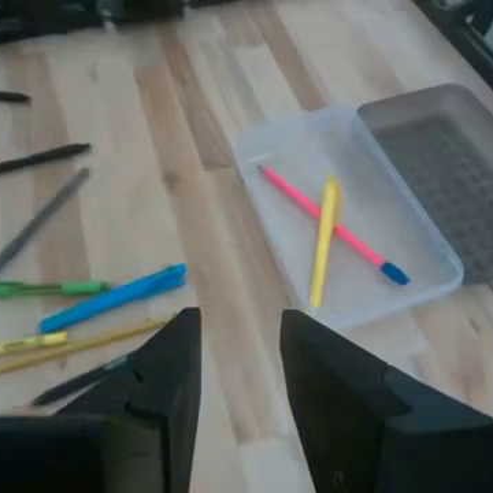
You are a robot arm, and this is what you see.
**Question:** Hand placement for shoving the pink pen seen at column 355, row 243 toward the gripper: left or right side of it, from the camera's view?
**Answer:** right

**Question:** If the gripper swept sideways toward the yellow pen seen at column 322, row 247, which of its sides, right or left, would the gripper reach last, as seen from the camera?
**Answer:** right

